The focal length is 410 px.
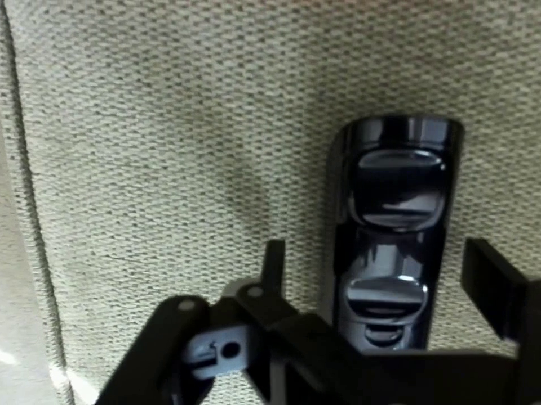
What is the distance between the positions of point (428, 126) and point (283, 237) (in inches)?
2.91

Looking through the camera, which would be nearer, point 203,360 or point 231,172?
point 203,360

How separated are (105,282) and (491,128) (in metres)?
0.175

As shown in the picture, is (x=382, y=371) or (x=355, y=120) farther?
(x=355, y=120)

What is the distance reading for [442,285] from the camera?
0.174 m

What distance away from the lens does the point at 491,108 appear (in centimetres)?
14.5

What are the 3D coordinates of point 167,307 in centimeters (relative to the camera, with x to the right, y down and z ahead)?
(-2.7, 2.8, 11.3)

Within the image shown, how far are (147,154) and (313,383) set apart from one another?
115 millimetres

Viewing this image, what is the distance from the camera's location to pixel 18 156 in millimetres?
179

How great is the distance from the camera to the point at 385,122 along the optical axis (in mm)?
129

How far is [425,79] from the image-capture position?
0.471ft

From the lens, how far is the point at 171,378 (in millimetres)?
90

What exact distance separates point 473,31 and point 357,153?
0.194 ft

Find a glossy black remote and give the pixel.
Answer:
[394, 225]

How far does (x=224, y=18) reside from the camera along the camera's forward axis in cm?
14.3

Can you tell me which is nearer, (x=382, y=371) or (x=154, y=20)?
(x=382, y=371)

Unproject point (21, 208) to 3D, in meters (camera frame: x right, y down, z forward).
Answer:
(-0.109, 0.003, 0.190)

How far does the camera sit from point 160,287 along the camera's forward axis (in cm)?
18.9
